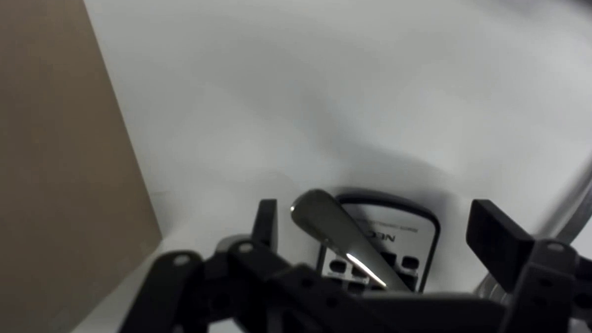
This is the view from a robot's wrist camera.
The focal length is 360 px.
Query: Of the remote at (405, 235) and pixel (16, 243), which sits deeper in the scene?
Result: the remote at (405, 235)
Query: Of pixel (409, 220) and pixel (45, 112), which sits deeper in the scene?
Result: pixel (409, 220)
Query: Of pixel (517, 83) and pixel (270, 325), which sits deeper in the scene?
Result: pixel (517, 83)
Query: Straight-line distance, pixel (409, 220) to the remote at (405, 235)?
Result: about 0.7 cm
